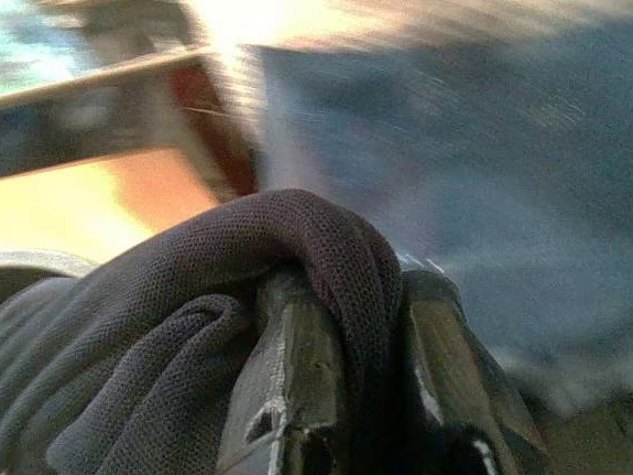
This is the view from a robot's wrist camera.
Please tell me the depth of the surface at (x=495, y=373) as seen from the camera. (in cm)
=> 6.3 cm
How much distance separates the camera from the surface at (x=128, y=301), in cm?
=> 9.6 cm
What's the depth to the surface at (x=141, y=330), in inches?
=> 3.8 in
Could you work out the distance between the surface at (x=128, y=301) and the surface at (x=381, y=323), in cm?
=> 5.8 cm
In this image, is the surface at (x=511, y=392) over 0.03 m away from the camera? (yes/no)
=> Yes
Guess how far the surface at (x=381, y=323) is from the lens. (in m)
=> 0.069 m
